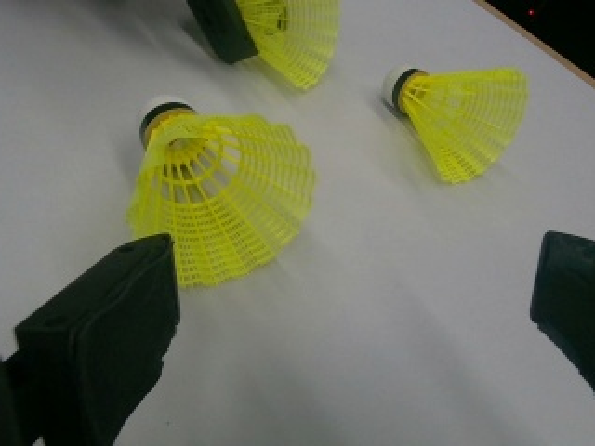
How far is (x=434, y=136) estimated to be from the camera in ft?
0.758

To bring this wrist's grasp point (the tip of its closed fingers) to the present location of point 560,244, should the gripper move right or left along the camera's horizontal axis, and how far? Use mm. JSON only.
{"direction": "right", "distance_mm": 39}

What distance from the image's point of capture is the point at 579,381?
16.3 centimetres

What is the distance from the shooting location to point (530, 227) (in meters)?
0.218

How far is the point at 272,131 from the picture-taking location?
13.2 cm

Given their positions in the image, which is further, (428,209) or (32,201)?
(428,209)

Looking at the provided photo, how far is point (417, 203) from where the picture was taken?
0.678 feet

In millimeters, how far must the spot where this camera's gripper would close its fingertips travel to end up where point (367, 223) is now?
79

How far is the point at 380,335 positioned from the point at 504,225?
10.9 cm

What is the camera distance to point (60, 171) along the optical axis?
0.544 feet

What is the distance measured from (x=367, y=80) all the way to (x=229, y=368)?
0.694ft

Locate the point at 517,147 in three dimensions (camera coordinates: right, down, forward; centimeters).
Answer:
(15.1, -5.2, 26.8)

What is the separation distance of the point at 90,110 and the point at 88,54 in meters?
0.045

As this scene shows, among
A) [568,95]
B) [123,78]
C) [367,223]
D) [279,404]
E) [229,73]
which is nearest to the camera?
[279,404]

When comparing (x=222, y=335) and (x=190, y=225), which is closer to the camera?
(x=222, y=335)

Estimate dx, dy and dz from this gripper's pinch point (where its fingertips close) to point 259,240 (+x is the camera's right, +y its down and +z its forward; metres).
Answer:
(-0.030, 0.000, 0.049)

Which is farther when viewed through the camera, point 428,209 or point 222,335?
point 428,209

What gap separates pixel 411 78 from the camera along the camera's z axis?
0.771 feet

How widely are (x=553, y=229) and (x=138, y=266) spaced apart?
9.00 inches

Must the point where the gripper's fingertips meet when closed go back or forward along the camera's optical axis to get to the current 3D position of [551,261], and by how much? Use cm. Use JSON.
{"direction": "back", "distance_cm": 2.9}

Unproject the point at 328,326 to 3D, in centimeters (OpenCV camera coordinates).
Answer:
(1.2, 3.9, 15.1)

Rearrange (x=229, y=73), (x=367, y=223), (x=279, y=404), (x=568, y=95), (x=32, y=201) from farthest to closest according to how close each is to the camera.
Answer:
(x=568, y=95), (x=229, y=73), (x=367, y=223), (x=32, y=201), (x=279, y=404)

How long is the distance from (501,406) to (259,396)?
9.2cm

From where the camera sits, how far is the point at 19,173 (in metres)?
0.161

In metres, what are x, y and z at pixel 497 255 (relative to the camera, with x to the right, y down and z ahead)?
(0.100, 0.016, 0.197)

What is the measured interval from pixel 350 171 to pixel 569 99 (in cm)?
26.7

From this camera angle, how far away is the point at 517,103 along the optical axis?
0.210 metres
